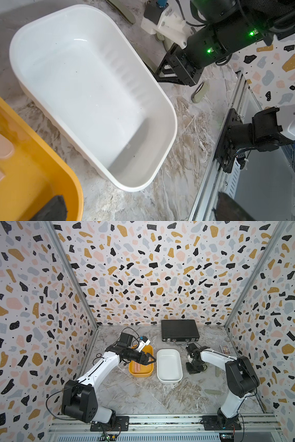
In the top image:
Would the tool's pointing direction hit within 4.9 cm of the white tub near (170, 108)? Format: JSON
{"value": false}
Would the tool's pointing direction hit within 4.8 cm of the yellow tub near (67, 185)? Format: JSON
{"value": false}
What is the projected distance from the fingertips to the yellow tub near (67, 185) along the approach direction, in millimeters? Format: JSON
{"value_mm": 75}
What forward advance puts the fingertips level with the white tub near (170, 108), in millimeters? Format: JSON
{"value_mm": 209}
